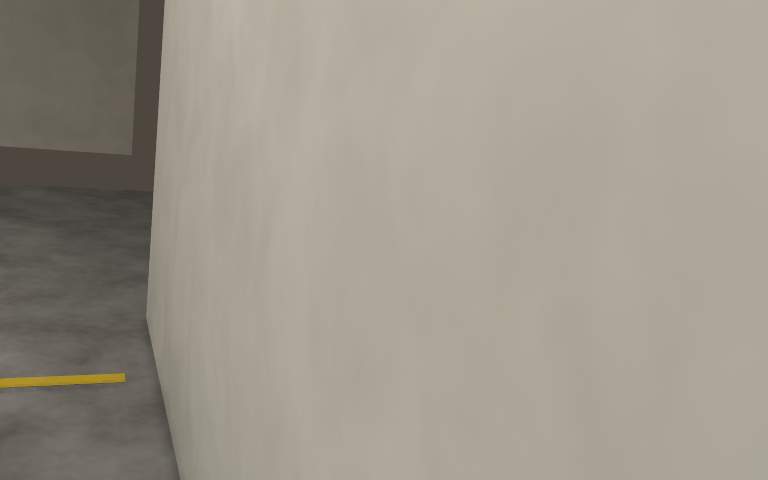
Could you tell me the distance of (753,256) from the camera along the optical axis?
37.5cm

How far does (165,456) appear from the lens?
2.30m

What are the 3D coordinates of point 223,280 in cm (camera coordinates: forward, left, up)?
(166.6, 36.4, -9.2)

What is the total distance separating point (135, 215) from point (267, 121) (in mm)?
3851

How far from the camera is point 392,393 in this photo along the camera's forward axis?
786 mm

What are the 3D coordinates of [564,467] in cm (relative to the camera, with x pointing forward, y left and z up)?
(51.2, -12.6, -15.9)

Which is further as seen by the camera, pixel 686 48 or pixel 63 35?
pixel 63 35

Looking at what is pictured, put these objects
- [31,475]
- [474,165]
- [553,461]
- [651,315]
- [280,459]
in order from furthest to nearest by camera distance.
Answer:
[31,475] > [280,459] > [474,165] > [553,461] > [651,315]

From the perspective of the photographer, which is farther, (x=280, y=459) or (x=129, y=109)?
(x=129, y=109)

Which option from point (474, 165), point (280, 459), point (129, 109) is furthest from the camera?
point (129, 109)

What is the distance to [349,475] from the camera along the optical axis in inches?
35.34

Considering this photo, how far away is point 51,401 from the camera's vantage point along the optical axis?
8.268 ft

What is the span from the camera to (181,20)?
8.073ft

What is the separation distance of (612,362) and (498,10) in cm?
30.7

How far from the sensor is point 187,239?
2198 millimetres

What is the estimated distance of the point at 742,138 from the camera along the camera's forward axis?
1.258 ft

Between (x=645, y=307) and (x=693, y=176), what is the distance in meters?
0.08

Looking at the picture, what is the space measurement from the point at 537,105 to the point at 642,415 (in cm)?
23.8

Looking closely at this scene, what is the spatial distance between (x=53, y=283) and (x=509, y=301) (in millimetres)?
3420

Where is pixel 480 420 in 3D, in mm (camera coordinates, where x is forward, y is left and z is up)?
(618, -81, -152)

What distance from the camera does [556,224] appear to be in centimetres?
52.8

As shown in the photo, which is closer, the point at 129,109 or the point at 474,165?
the point at 474,165

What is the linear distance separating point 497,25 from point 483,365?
0.28 metres
